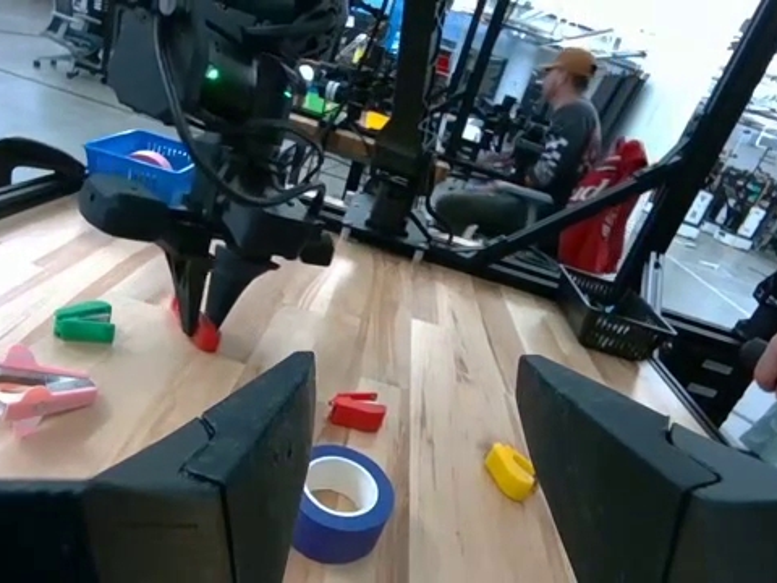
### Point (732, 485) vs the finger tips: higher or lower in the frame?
In the frame, point (732, 485) appears lower than the finger tips.

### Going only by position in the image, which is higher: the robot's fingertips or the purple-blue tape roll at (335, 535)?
In the image, the robot's fingertips appear higher than the purple-blue tape roll at (335, 535).

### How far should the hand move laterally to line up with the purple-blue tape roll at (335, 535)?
My estimate is 3.1 cm left.

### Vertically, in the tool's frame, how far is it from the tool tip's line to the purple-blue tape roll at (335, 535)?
It's 15.5 cm down.

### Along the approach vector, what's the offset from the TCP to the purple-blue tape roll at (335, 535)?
About 11.8 cm along the axis.

